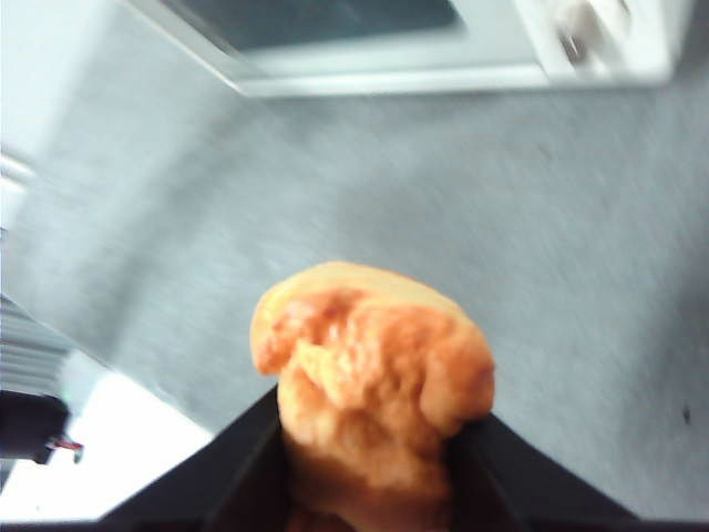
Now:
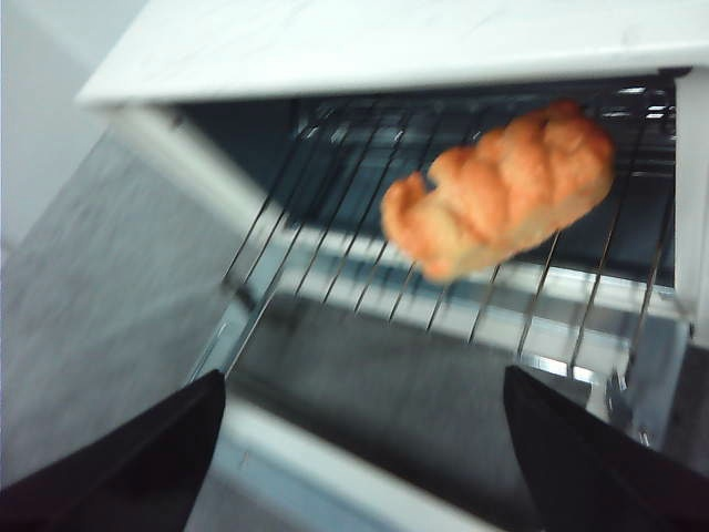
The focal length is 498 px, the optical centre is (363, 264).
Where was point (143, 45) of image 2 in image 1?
out of view
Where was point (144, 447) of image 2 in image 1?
on the gripper
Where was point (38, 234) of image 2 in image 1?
[62, 129]
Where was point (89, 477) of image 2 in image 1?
on the gripper
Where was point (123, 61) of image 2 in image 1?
out of view
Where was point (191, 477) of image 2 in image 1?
on the gripper
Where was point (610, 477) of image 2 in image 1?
on the gripper
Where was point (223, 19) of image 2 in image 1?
out of view
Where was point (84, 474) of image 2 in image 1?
on the gripper
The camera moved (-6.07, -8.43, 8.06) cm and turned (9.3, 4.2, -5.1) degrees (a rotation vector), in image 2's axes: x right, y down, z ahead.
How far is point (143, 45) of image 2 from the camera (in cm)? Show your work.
Same point in image 1: out of view, so can't triangulate
Depth by eye ≈ 26.0 cm
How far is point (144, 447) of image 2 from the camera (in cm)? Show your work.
Same point in image 1: it moves with the camera, so can't triangulate
Depth by eye ≈ 8.6 cm
